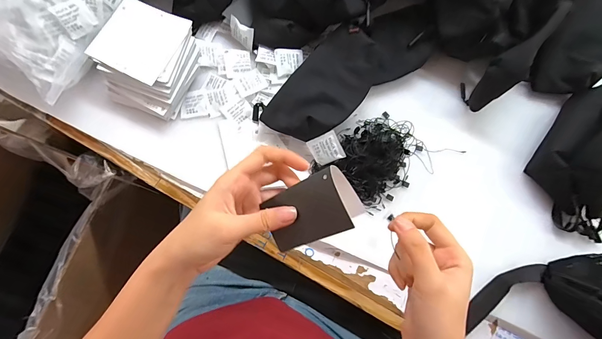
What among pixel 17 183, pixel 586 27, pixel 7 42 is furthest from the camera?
pixel 17 183

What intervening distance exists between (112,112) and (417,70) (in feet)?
1.512

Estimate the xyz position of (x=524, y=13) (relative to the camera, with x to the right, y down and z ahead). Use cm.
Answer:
(31.1, -21.7, 44.7)

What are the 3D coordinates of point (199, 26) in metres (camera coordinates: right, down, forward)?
(-0.157, -0.221, 0.497)

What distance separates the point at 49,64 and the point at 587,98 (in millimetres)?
723

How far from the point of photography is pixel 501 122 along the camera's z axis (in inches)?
18.68

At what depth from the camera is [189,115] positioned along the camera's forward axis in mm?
470

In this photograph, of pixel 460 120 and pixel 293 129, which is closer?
pixel 293 129

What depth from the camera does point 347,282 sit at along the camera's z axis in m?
0.427

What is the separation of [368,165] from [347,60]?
0.481ft

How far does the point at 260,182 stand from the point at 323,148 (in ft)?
0.530

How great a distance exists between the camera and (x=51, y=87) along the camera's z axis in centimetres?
40.9

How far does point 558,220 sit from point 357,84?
1.089ft

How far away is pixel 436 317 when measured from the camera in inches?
9.38

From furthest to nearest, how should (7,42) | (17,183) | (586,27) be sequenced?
(17,183) > (586,27) > (7,42)

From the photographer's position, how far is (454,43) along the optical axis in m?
0.460

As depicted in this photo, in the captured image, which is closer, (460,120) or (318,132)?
(318,132)

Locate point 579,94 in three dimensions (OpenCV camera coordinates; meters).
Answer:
(0.399, -0.107, 0.461)

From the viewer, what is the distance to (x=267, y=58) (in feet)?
1.544

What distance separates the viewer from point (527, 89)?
1.600 feet

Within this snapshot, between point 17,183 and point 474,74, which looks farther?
point 17,183

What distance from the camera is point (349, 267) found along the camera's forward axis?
42.9 centimetres

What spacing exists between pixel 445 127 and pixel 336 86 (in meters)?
0.175
